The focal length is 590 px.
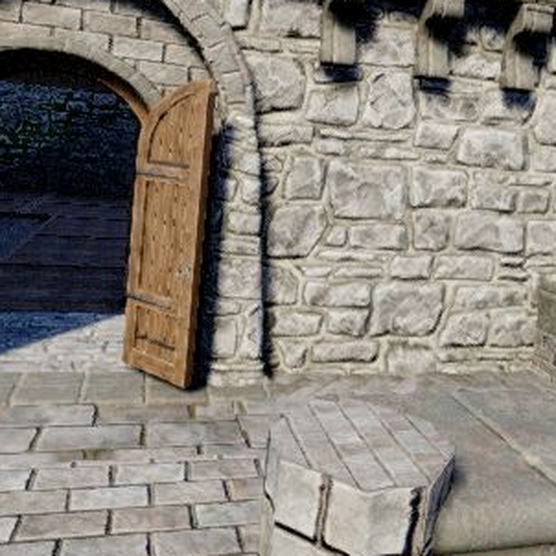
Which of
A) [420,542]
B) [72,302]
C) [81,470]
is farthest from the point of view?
[72,302]

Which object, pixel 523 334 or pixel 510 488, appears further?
pixel 523 334

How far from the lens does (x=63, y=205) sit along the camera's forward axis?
17987mm

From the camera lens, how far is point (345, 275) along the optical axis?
6018 millimetres

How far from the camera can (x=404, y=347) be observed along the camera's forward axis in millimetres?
6348

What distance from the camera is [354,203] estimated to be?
5.86 meters

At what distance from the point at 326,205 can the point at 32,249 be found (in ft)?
24.1

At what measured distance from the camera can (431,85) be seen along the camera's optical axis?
5.74 meters

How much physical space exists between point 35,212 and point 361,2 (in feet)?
42.7

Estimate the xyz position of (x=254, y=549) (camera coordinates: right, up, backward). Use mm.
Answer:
(-90, -1137, -2723)

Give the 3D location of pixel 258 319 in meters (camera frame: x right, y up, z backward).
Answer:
(-0.17, -0.35, -5.67)

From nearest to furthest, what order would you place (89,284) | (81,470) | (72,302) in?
(81,470)
(72,302)
(89,284)

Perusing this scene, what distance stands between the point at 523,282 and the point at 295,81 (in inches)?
133

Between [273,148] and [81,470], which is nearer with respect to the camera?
[81,470]

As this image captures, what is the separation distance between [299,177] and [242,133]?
752 millimetres

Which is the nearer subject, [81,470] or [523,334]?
[81,470]

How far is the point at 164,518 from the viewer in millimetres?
2888

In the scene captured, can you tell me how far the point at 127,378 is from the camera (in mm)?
5640

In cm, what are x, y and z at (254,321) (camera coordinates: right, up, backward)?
(-20, -36, -564)

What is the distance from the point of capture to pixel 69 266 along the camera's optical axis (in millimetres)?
9983

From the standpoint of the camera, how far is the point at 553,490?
229 cm

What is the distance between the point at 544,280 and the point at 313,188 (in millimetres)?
2908

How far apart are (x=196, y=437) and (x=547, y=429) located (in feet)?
9.01
